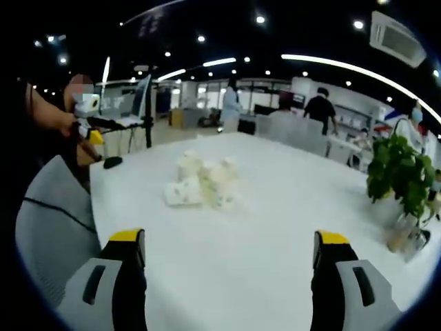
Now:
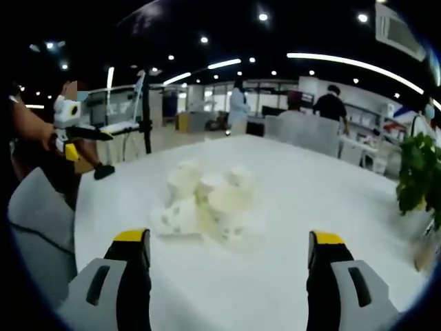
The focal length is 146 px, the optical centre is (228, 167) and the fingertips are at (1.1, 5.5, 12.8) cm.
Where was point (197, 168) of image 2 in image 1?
[198, 157]
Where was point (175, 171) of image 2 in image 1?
[181, 158]
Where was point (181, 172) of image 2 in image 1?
[187, 159]
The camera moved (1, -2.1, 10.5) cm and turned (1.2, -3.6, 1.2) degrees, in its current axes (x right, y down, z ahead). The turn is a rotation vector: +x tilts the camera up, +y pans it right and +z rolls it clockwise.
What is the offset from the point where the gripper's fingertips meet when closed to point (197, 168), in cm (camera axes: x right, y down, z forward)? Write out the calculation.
In image 1: (198, 157)
Lens distortion: too large to triangulate
Depth ~ 33.4 cm
Right of the camera = (x - centre x) * depth / focal length = (197 - 228) * 33.4 / 146 = -7.1 cm
Down from the camera = (y - centre y) * depth / focal length = (168 - 167) * 33.4 / 146 = 0.2 cm
Offset = (right, down, depth) - fingertips = (-7.1, 0.2, 33.4) - (1.1, 5.5, 12.8) = (-8.2, -5.3, 20.6) cm
Would the fingertips close on that exact spot? no
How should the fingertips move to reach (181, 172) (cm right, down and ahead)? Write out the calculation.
In image 1: (187, 159)
Lens distortion: small
Without the rotation = (187, 159) rotated by (-1.2, 3.6, -1.2) degrees = (197, 163)
Parallax in x = 197 - 181 = 16 px
Pixels from centre = 197 - 228 = -31 px
Depth = (focal length * move right - pixels from centre * move ahead) / parallax = (146 * 1 - (-31) * 10.5) / 16 = (146 - (-325.5)) / 16 = 471.5 / 16 = 29.5 cm
Right of the camera ~ -9.7 cm
Down from the camera ~ 1.1 cm
Offset = (right, down, depth) - fingertips = (-9.7, 1.1, 29.5) - (1.1, 5.5, 12.8) = (-10.8, -4.4, 16.7) cm
Would the fingertips close on that exact spot? no
